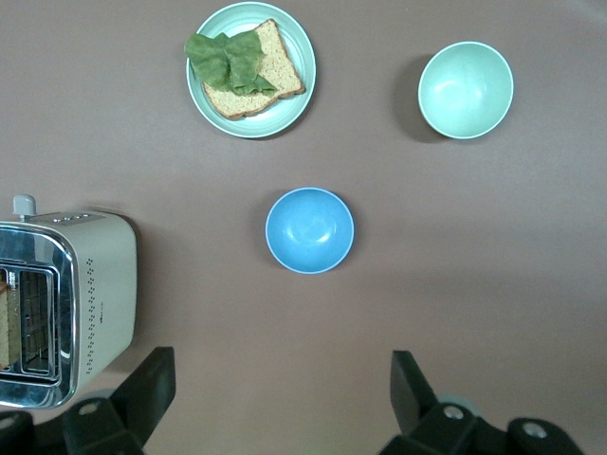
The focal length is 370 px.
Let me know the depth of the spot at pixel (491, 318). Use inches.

about 24.7 in

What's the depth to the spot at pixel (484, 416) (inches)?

about 25.8 in

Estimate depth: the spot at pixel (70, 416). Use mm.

about 102 mm

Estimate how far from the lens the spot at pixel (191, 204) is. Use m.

about 0.619 m

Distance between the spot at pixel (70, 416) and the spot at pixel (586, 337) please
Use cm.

about 76.9 cm

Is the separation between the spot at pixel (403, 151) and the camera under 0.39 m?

no

